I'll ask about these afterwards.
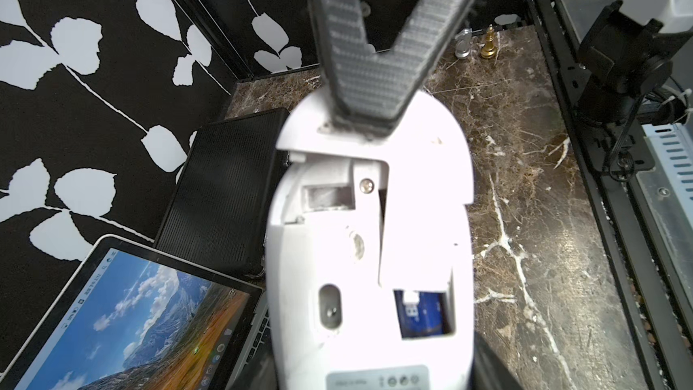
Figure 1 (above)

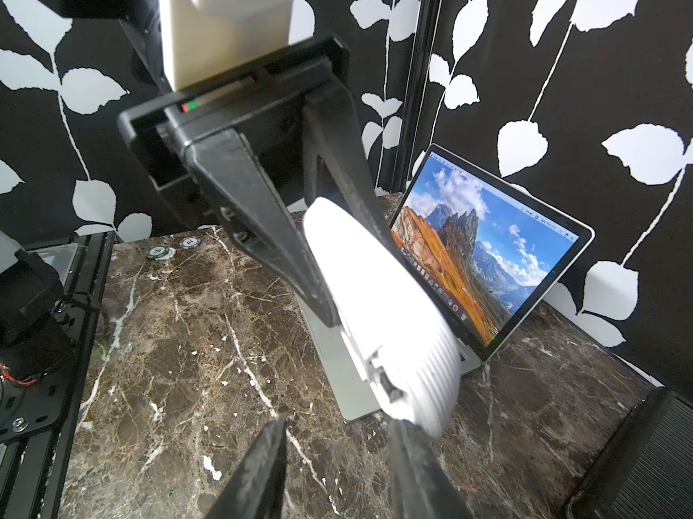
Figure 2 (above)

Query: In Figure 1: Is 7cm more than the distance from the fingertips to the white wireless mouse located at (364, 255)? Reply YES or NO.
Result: YES
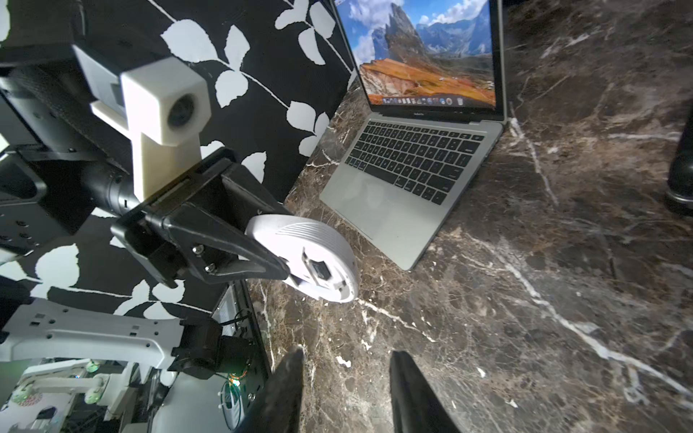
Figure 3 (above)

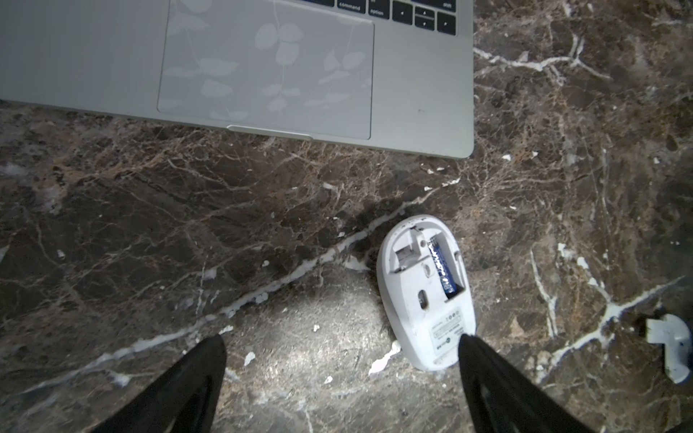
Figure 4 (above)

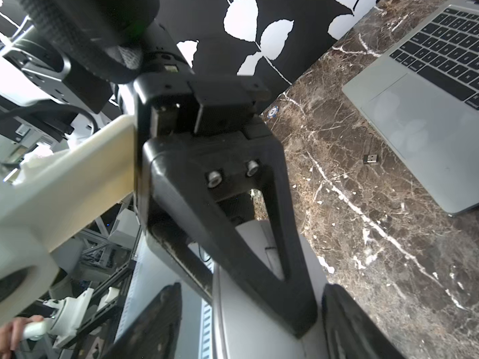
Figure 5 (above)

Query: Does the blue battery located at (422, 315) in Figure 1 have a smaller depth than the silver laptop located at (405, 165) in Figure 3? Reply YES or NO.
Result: YES
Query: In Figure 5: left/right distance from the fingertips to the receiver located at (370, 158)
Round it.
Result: 18cm to the right
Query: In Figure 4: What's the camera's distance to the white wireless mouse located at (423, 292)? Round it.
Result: About 15cm
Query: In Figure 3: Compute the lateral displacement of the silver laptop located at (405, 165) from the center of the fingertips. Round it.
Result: 10cm to the right
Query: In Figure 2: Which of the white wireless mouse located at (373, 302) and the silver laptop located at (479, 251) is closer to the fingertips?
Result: The white wireless mouse
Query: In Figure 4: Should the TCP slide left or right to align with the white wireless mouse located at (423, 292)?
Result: Right
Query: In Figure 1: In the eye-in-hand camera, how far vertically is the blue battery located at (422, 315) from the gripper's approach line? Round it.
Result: 3cm up
